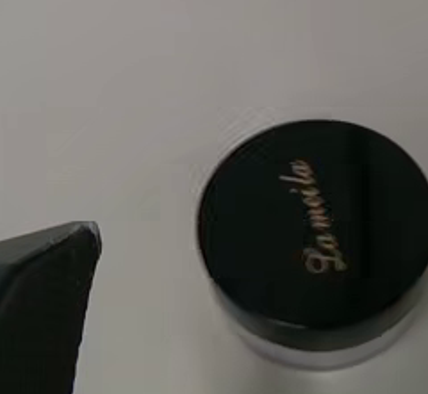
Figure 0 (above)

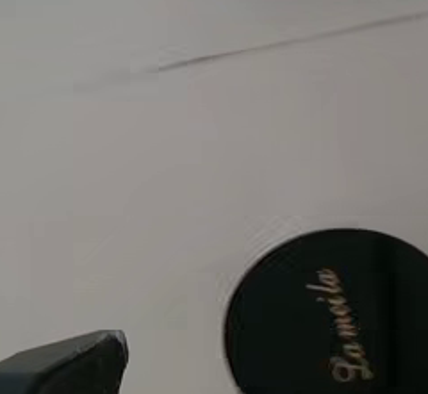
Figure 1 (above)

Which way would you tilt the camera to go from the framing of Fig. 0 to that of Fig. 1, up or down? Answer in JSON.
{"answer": "up"}
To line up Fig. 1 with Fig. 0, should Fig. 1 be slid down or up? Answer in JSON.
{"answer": "up"}
